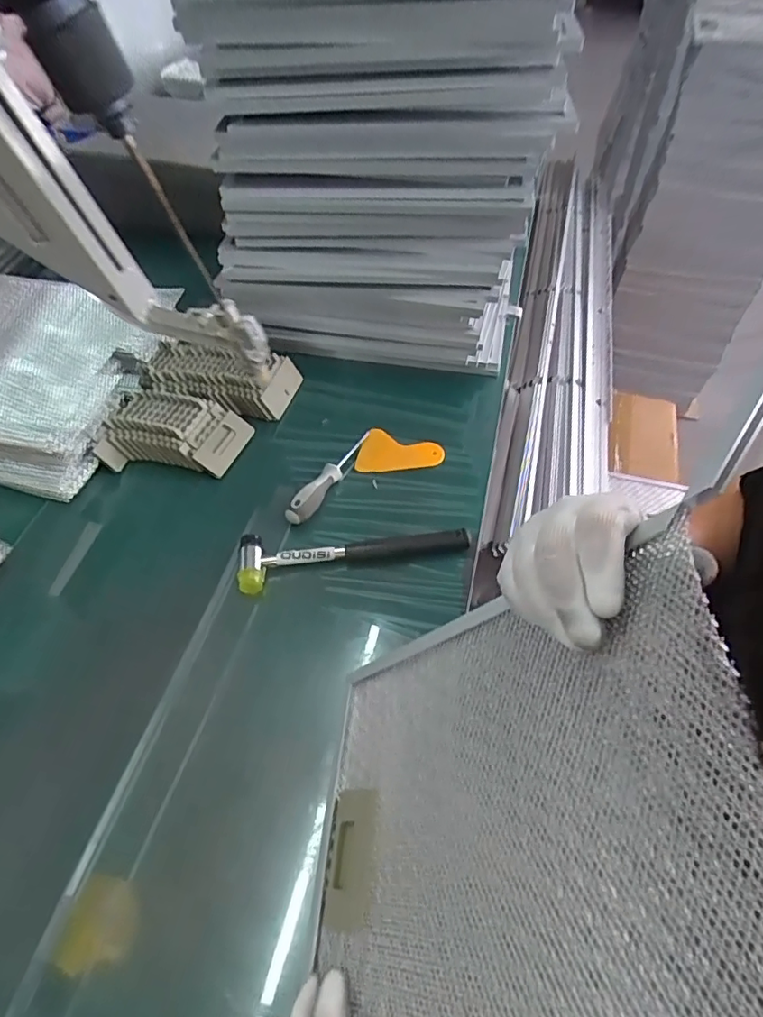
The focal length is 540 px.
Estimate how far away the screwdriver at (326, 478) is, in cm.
64.3
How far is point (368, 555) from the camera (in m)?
0.570
